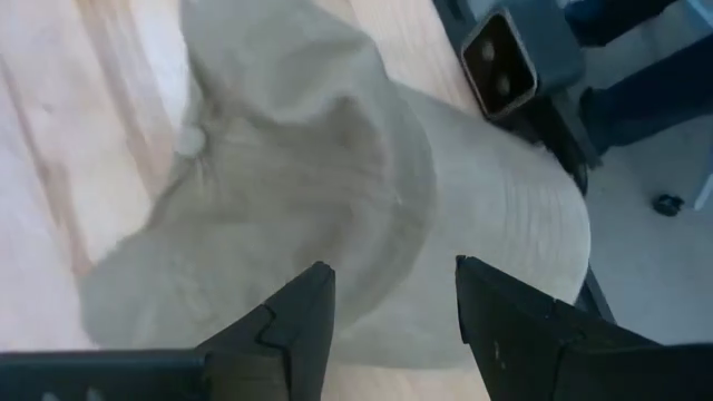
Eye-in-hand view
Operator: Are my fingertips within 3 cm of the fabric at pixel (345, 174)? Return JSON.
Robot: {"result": false}
